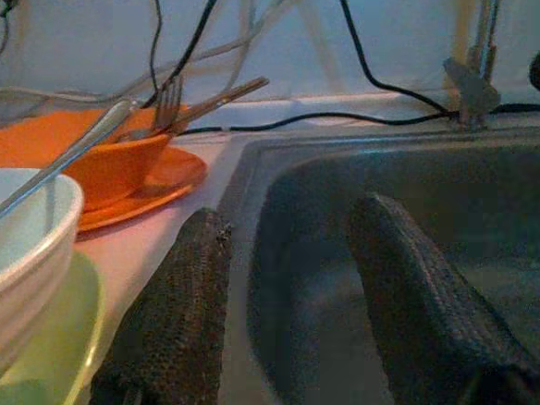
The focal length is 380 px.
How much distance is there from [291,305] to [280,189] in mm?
118

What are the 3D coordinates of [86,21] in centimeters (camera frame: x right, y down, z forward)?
(-22.8, -22.4, 44.7)

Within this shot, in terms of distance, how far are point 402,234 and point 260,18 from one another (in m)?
0.423

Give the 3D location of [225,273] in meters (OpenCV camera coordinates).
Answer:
(-0.010, 0.016, 0.083)

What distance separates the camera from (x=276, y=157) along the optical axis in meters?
0.399

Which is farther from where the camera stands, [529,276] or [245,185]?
[529,276]

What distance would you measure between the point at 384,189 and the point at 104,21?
393 millimetres

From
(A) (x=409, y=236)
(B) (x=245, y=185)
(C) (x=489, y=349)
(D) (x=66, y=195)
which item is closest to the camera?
(C) (x=489, y=349)

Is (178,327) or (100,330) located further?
(100,330)

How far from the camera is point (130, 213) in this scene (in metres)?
0.264

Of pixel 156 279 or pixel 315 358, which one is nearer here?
pixel 156 279

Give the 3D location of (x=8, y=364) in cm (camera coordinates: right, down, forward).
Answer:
(-8.1, 5.1, 11.3)

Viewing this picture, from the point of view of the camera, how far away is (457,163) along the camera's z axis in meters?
0.406

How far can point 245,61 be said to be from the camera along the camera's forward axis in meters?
0.463

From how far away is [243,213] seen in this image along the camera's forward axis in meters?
0.290

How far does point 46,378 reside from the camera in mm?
134

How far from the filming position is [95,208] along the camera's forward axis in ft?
0.937

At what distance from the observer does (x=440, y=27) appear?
0.430 m

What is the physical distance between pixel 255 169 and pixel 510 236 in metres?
0.314

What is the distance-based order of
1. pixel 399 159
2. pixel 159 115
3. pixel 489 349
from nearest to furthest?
pixel 489 349 < pixel 159 115 < pixel 399 159

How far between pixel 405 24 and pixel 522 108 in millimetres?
184

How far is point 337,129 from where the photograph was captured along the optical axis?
46.7cm

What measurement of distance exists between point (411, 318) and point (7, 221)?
16.7cm
